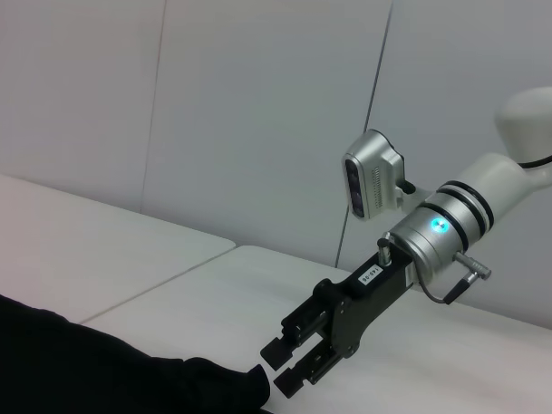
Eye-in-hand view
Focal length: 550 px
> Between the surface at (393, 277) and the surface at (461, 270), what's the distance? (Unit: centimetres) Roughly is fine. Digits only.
45
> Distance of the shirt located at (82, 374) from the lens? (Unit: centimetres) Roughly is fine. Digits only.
47
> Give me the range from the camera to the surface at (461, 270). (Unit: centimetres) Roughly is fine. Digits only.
87
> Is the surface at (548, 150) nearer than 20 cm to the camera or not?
no
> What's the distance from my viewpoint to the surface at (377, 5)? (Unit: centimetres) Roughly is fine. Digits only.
85
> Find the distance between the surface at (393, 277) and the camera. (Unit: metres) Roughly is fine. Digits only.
0.46
